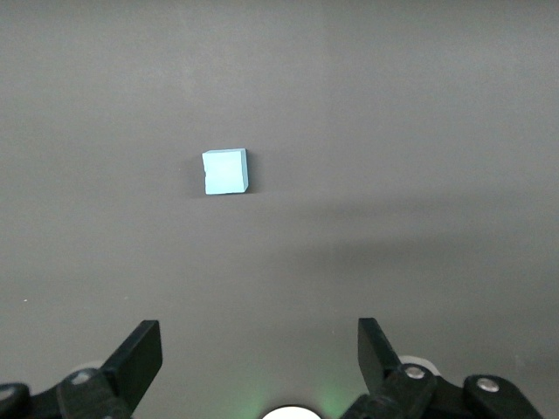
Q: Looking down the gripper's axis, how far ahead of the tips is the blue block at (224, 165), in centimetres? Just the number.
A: 34.7
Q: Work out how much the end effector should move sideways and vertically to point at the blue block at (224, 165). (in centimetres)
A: left: 7.6; up: 10.3
